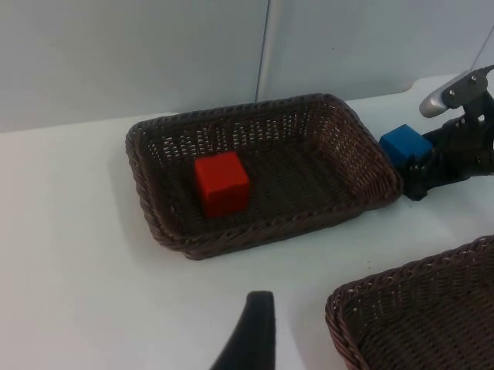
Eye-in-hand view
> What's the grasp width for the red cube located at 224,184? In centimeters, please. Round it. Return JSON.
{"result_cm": 6}
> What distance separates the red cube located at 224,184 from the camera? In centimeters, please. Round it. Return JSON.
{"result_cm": 51}
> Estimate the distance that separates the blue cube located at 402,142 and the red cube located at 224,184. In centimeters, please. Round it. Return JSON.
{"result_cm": 25}
